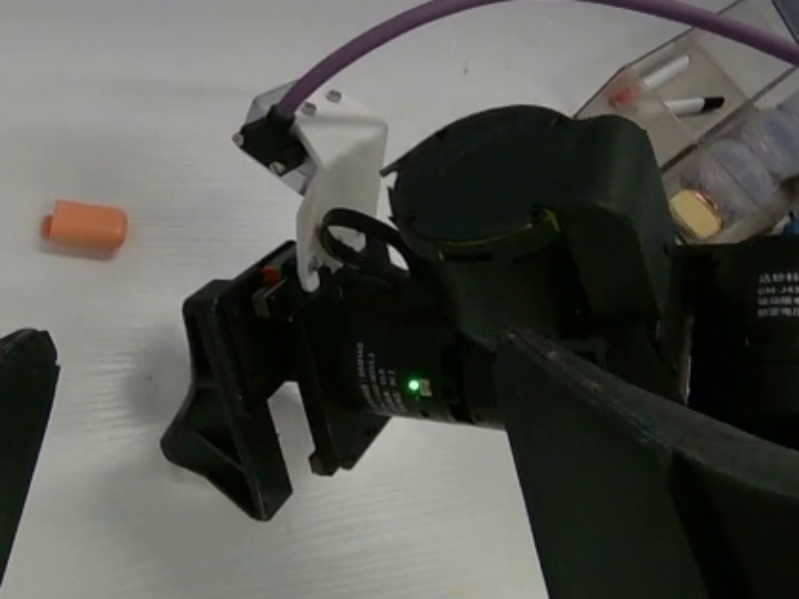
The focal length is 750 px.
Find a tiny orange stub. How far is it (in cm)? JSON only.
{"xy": [86, 227], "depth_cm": 39.8}
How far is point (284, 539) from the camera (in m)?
0.378
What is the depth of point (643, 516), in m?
0.087
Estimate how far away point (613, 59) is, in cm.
66.3
